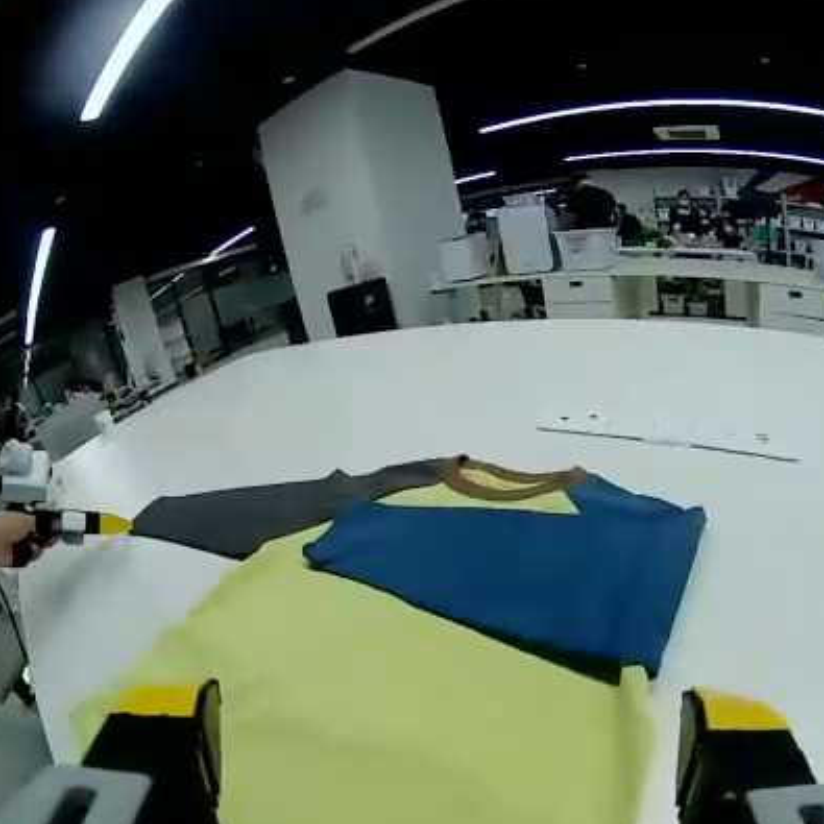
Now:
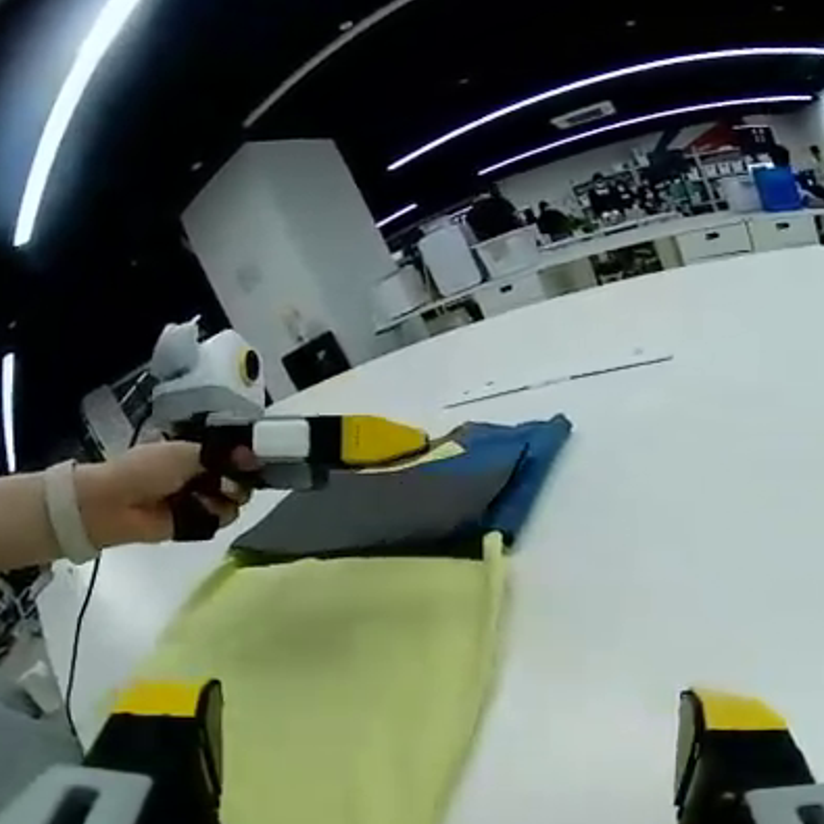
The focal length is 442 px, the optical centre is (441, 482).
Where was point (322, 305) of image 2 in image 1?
[382, 249]
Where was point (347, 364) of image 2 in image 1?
[393, 319]
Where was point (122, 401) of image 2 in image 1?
[153, 296]
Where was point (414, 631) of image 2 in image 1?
[531, 764]
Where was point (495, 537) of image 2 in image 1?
[637, 671]
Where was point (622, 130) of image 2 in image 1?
[720, 157]
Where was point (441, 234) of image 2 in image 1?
[523, 211]
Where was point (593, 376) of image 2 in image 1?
[711, 452]
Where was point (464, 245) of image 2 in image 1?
[544, 228]
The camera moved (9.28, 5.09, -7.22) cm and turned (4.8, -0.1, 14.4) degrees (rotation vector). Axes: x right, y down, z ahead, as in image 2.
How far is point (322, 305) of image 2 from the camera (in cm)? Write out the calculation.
Match in image 1: (382, 249)
Lens distortion: too large to triangulate
Estimated depth ~ 262.9 cm
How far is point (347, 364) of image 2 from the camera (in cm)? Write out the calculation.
Match in image 1: (393, 319)
Lens distortion: too large to triangulate
Estimated depth ~ 271.8 cm
